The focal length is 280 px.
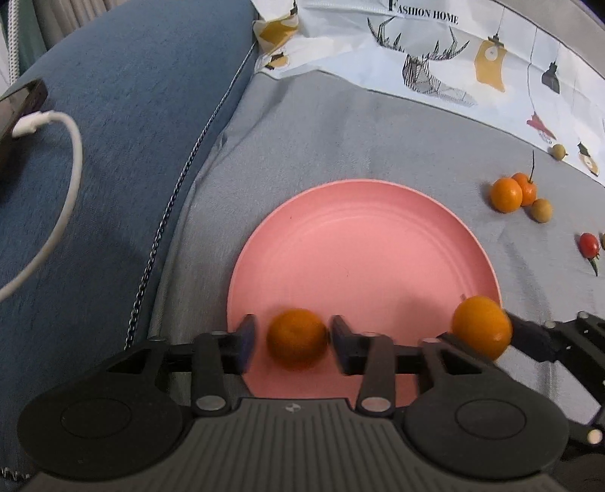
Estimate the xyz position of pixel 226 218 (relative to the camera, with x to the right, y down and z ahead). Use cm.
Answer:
(-5.2, -2.6, 20.9)

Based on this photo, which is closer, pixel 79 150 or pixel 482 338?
pixel 79 150

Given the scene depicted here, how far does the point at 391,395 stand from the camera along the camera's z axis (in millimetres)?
63

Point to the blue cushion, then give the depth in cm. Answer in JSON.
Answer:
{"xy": [125, 125], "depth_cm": 13.3}

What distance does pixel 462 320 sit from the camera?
0.454ft

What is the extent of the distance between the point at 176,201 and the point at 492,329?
0.233m

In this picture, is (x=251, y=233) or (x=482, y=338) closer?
(x=482, y=338)

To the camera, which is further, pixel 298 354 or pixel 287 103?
pixel 287 103

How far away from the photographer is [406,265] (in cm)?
20.6

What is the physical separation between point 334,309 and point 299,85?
273 millimetres

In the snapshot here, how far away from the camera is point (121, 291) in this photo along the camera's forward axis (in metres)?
0.144

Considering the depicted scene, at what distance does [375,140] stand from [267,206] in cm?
14.8

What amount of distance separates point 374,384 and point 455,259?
0.175m

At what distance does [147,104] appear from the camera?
150 millimetres

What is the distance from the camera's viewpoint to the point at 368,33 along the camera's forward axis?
0.371 meters

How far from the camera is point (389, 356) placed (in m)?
0.086

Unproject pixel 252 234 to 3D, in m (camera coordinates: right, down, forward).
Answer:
(-0.029, -0.013, 0.195)

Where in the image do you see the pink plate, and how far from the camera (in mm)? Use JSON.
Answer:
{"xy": [363, 242], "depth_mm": 214}

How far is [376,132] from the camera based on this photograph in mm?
282
